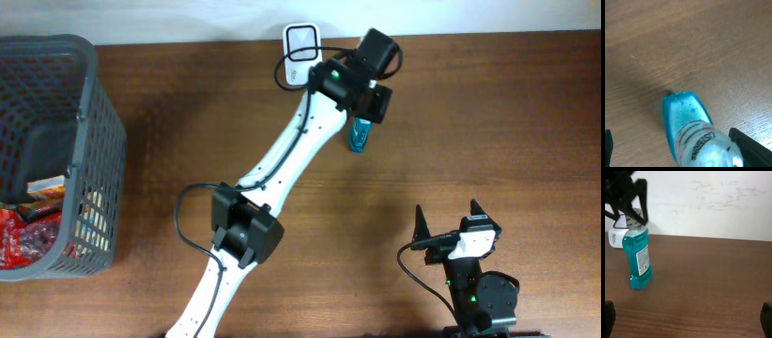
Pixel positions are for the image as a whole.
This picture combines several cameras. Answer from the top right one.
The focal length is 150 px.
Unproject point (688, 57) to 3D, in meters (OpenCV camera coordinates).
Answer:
(-0.001, -0.044, 0.258)

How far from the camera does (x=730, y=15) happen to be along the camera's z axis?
10.91 inches

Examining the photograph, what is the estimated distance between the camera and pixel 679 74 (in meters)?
0.253

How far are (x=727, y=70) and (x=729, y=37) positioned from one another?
59 mm

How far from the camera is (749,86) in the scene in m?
0.271

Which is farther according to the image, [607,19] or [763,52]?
[763,52]

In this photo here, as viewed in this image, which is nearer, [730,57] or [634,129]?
[634,129]

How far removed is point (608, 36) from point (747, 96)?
256 mm

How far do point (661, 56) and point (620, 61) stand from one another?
0.222 ft

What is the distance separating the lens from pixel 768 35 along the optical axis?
28.5 centimetres

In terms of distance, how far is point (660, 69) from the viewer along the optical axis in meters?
0.249

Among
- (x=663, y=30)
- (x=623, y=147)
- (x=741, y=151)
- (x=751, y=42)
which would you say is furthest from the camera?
(x=751, y=42)

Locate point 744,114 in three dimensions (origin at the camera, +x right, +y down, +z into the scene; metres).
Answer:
(0.093, 0.052, 0.265)

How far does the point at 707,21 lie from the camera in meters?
0.269

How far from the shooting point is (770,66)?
0.280m

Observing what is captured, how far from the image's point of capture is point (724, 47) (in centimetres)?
27.0

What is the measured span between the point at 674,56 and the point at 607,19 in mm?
131

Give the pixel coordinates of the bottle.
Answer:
(690, 130)
